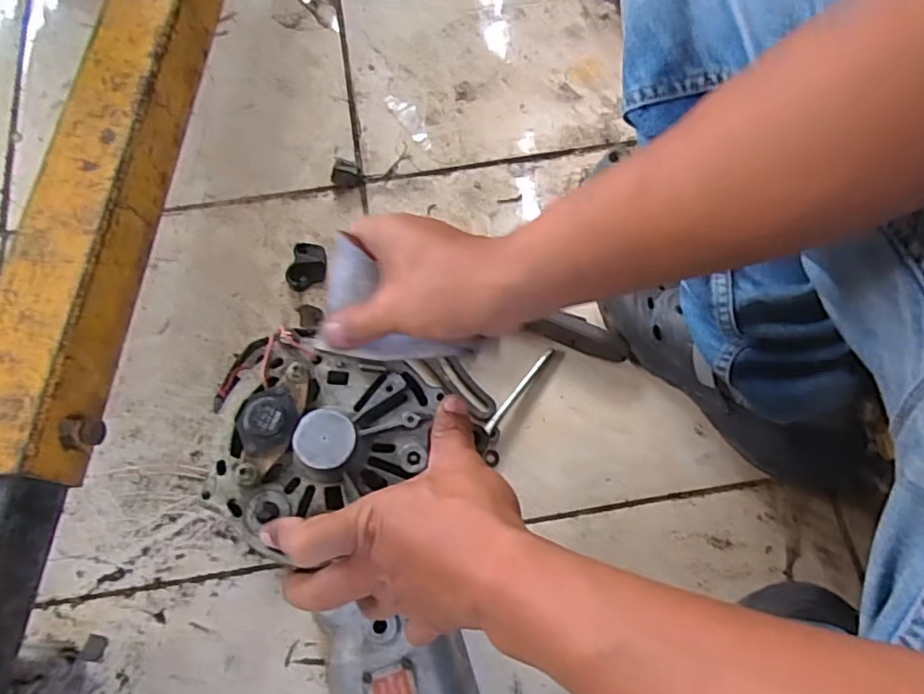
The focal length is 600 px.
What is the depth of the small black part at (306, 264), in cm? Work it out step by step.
Endpoints: (303, 242), (303, 291)
Actual size ≈ 5.4 cm
Size in pixels = 291 - 242 = 49 px
Depth = focal length · actual size / size in pixels = 600 · 5.4 / 49 = 66.1 cm
